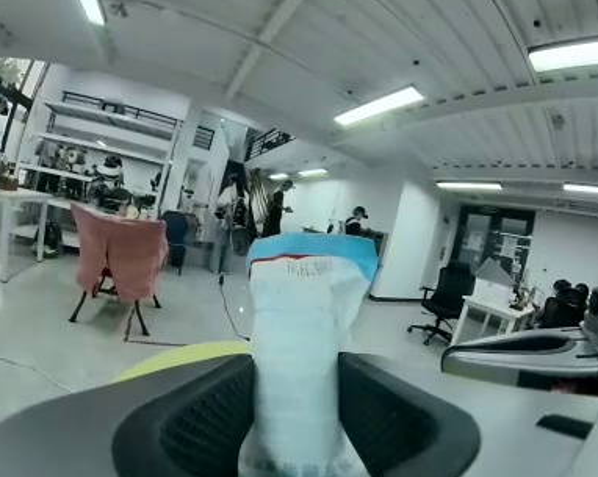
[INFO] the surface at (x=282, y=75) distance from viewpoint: 2.83 meters
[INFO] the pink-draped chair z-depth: 1.30 meters
